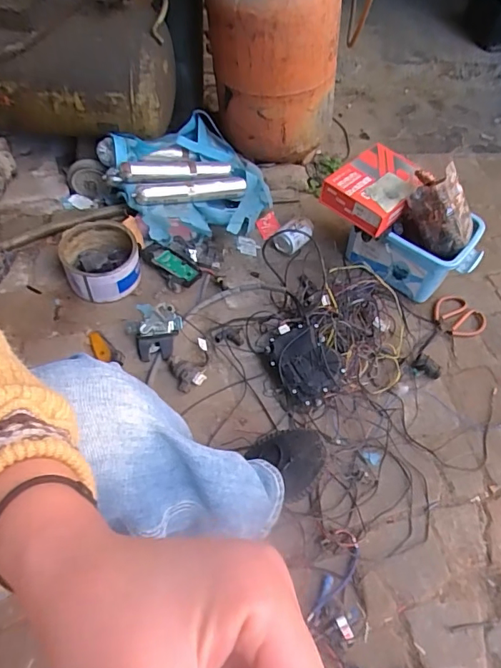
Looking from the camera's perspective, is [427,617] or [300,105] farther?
[300,105]

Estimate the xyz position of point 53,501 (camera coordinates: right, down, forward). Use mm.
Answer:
(-83, 70, 212)

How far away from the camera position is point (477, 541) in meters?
0.787

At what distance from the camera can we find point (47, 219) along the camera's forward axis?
1097 millimetres

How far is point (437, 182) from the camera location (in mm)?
914

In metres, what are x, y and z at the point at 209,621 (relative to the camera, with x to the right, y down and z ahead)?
(-0.012, 0.089, 0.156)

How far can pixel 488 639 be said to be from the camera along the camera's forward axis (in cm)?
71.2

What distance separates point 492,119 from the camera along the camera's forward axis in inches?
60.59

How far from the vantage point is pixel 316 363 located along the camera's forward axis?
2.920 ft

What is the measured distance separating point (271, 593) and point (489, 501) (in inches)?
31.55

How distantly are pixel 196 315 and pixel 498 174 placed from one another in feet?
3.378

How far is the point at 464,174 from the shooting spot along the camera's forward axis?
4.447 ft

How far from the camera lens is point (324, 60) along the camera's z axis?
1091mm

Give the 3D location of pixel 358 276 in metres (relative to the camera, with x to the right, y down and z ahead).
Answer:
(0.226, -0.122, 0.991)

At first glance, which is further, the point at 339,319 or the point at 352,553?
the point at 339,319

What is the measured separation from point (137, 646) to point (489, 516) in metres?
0.812

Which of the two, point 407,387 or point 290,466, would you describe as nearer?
point 290,466

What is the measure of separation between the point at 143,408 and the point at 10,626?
0.524m

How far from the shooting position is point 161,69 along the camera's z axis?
995 mm

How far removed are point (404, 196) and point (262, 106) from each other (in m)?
0.426

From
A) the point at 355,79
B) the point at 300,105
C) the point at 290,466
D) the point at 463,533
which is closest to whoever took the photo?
the point at 290,466

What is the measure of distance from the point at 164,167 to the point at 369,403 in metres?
0.711

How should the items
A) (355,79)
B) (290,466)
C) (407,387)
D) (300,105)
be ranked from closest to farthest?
(290,466) < (407,387) < (300,105) < (355,79)
